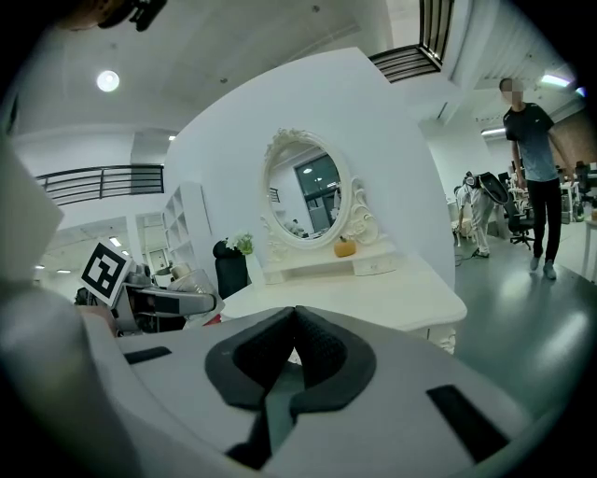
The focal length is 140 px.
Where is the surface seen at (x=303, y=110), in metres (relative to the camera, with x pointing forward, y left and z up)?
(0.685, -0.033, 0.760)

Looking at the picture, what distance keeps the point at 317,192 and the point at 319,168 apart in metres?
0.132

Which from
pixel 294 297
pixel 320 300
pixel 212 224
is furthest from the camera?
pixel 212 224

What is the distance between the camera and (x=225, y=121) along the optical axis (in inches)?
43.60

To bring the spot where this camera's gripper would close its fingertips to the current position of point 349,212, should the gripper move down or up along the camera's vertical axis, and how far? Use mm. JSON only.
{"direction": "up", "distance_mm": 165}

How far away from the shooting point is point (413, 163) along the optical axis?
1.617ft

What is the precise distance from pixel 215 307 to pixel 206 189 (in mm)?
1640

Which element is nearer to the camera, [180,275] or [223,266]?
[180,275]

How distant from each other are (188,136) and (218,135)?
1.079 metres

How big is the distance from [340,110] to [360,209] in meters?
0.551

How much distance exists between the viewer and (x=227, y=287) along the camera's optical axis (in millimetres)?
1154

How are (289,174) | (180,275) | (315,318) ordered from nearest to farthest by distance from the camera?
(315,318), (180,275), (289,174)

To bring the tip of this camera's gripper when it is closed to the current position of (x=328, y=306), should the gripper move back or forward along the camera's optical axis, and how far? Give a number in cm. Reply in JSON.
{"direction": "forward", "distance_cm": 31.4}

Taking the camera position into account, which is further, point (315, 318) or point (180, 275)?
point (180, 275)

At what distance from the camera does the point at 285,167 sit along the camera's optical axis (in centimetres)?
79.8

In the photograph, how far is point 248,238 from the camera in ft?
2.268

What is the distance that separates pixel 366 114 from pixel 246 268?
121.7 centimetres

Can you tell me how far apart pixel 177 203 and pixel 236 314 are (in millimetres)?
1561

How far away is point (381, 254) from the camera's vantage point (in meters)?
0.484

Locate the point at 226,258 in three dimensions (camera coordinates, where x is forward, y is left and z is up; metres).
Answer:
(1.161, 0.638, -0.193)

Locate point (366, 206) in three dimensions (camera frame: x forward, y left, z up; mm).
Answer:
(598, -309, 135)

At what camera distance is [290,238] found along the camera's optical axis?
0.813 metres

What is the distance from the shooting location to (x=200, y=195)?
139.1 centimetres

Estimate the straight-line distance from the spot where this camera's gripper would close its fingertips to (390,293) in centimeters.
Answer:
40.6

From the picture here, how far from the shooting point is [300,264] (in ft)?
2.287

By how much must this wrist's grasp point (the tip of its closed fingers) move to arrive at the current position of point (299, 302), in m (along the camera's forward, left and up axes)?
(0.398, -0.013, -0.196)

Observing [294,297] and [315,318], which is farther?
[294,297]
